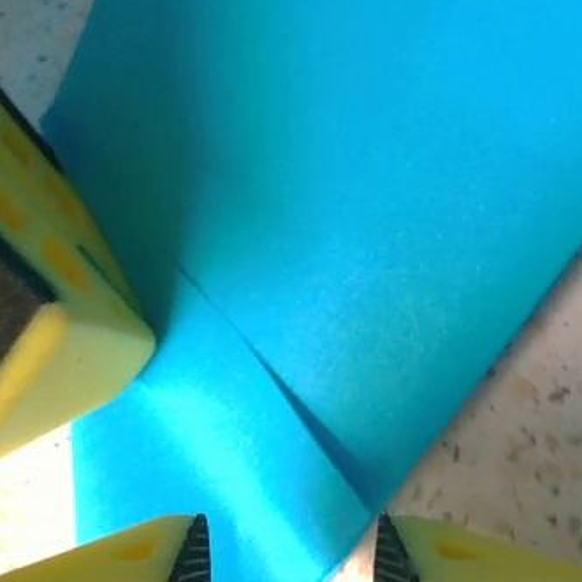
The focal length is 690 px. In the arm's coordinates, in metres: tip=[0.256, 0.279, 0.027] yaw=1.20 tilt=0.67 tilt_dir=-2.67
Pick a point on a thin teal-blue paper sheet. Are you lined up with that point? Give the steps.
Thin teal-blue paper sheet: at (363, 94)
Going straight down, the gripper lands at: (346, 512)
Offset right in the image ≈ 0.004 m
Offset up in the image ≈ 0.064 m
Image right, in the arm's axes = (cos(yaw), sin(yaw)) = (cos(1.20), sin(1.20)) = (0.362, 0.932)
Image up, in the arm's axes = (-sin(yaw), cos(yaw)) = (-0.932, 0.362)
Move = offset right * image right + offset up * image up = 0.004 * (0.362, 0.932) + 0.064 * (-0.932, 0.362) = (-0.058, 0.027) m
New position = tip + move = (0.256, 0.279) + (-0.058, 0.027) = (0.198, 0.306) m
Length of the move = sqrt((-0.058)^2 + 0.027^2) = 0.064 m
Lined up (within 0.02 m)? 0.064 >= 0.02, so no
